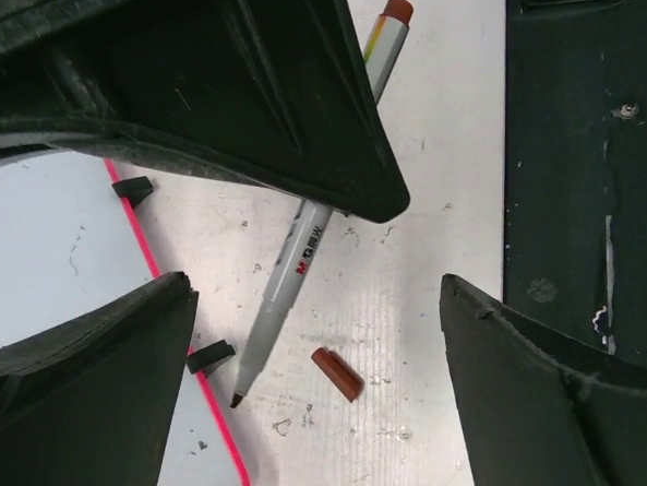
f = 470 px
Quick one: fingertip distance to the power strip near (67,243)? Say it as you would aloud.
Power strip not found

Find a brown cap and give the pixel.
(336,374)

